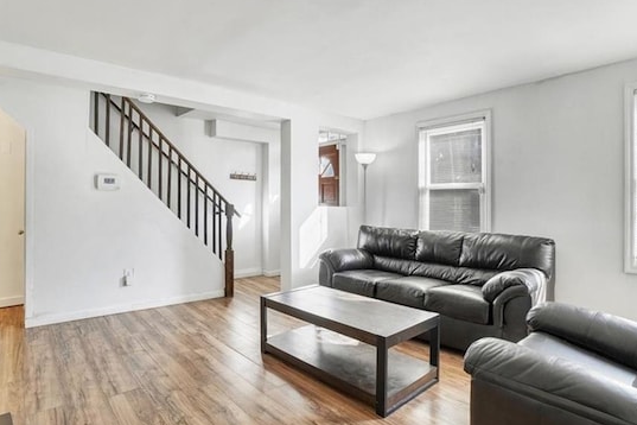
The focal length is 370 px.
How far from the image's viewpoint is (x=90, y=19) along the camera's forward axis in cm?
254

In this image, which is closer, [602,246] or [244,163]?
[602,246]

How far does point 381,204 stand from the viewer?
5.22m

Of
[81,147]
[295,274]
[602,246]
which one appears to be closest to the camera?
[602,246]

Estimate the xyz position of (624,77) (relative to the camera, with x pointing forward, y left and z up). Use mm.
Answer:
(3177, -2615, 1148)

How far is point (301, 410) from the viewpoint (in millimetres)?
2173

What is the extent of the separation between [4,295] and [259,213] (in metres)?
3.52

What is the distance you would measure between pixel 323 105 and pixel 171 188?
2561 mm

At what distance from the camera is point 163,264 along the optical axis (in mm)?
4477

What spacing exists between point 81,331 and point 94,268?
73 centimetres

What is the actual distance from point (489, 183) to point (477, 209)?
0.33 meters

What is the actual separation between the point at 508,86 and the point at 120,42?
362 centimetres

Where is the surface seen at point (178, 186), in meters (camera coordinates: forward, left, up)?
(5.06, 1.89, 0.34)

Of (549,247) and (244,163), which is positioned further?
(244,163)

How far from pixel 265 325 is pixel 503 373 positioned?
6.55ft

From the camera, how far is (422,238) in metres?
4.21

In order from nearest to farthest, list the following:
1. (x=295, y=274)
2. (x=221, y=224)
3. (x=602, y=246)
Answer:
(x=602, y=246) → (x=295, y=274) → (x=221, y=224)

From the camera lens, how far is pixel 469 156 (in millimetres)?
4311

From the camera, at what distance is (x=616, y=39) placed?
2789 mm

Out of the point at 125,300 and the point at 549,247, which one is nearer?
the point at 549,247

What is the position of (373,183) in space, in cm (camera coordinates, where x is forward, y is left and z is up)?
(534, -78, 41)

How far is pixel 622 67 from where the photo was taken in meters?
3.19

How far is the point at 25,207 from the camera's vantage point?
3.63 m
